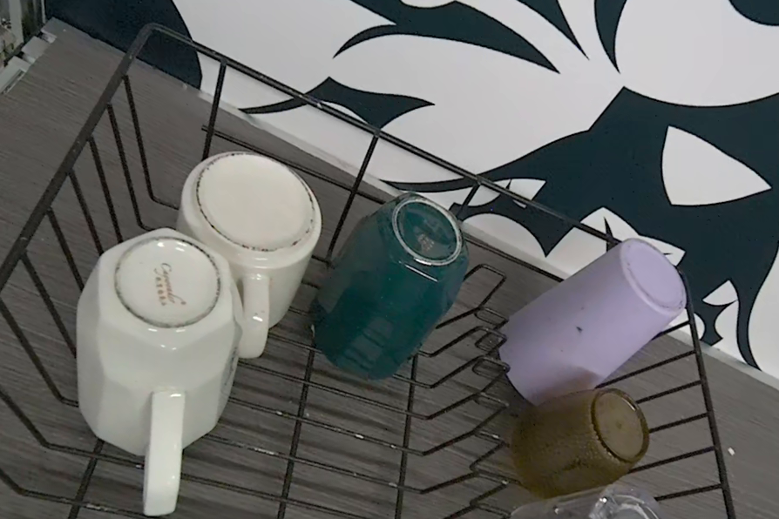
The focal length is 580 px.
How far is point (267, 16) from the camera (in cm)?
48.4
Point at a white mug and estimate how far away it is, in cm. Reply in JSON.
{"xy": [250, 215], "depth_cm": 33.4}
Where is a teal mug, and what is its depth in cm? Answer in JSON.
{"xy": [383, 299], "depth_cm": 35.1}
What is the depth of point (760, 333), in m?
0.681
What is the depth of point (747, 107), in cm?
48.6
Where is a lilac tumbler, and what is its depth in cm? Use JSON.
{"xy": [592, 320], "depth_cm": 41.0}
